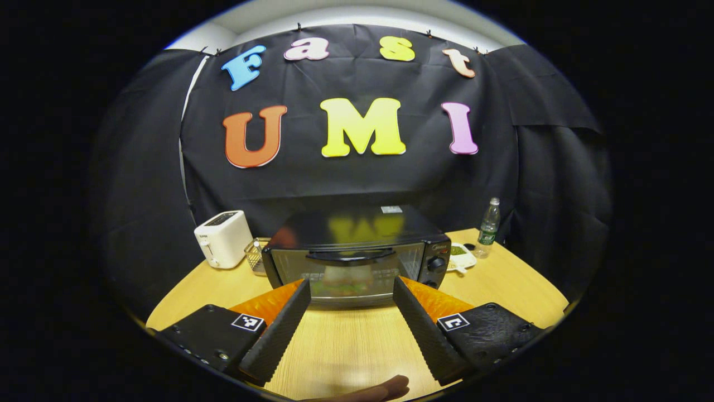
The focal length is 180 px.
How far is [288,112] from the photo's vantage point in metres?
0.611

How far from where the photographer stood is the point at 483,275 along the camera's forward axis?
356 mm

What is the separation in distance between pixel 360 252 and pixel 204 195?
833mm

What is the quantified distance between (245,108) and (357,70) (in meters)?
0.546

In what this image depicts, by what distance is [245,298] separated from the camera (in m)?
0.325

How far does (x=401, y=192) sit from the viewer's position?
2.233ft

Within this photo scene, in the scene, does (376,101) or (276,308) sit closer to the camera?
(276,308)

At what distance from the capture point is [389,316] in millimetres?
292

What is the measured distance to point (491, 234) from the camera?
39.6cm

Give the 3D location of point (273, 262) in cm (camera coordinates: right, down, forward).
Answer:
(-13.4, 10.9, 26.2)

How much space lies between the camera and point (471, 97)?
549 millimetres

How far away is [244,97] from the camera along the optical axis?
1.826 feet

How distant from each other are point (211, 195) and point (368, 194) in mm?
723

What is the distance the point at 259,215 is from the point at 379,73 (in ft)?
2.981

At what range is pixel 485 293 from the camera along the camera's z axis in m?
0.292

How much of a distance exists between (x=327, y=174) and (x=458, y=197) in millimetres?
571

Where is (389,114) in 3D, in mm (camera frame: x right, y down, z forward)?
(148, -429, 649)

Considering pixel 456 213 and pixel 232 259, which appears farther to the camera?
pixel 456 213

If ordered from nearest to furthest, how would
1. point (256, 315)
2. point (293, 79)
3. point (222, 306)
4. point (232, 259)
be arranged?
point (256, 315)
point (222, 306)
point (232, 259)
point (293, 79)

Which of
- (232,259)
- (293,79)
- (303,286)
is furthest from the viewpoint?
(293,79)

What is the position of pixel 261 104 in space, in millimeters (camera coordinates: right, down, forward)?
(-403, -497, 585)

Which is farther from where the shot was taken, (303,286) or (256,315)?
(303,286)

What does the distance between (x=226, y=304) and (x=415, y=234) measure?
0.474m
